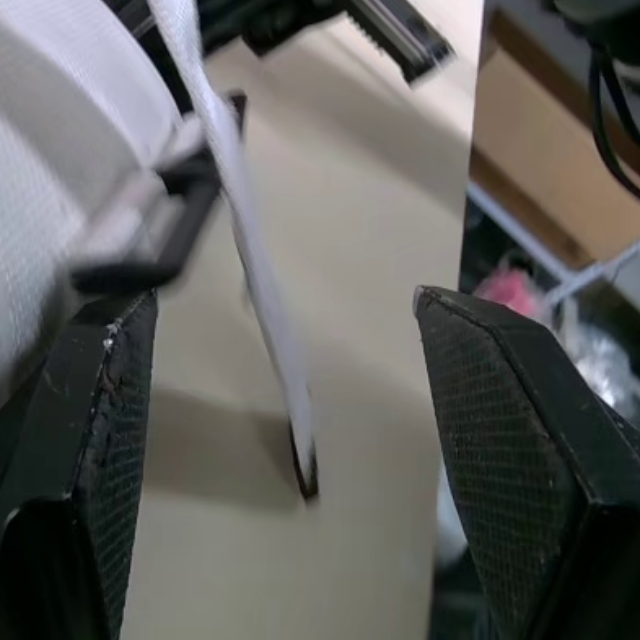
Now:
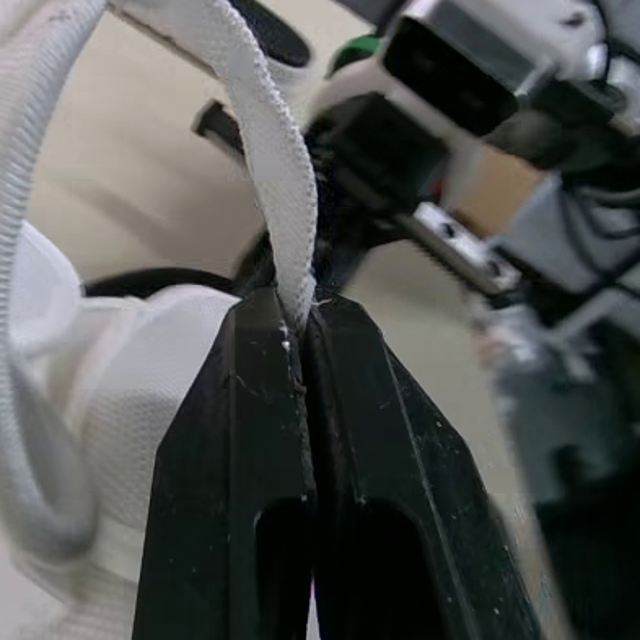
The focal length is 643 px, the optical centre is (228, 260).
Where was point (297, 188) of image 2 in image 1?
moved
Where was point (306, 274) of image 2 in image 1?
moved
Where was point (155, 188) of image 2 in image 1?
out of view
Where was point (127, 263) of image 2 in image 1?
hidden
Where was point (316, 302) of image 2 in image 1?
on the gripper
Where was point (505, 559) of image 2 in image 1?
on the gripper
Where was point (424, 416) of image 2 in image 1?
on the gripper
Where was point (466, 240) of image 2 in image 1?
out of view
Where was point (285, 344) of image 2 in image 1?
on the gripper
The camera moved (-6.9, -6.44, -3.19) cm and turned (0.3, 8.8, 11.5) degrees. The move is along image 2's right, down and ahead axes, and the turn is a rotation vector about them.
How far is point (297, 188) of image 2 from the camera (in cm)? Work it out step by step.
Match in image 1: it moved, so can't triangulate
Depth ≈ 8.1 cm
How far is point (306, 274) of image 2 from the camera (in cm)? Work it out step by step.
Match in image 1: it moved, so can't triangulate
Depth ≈ 8.2 cm
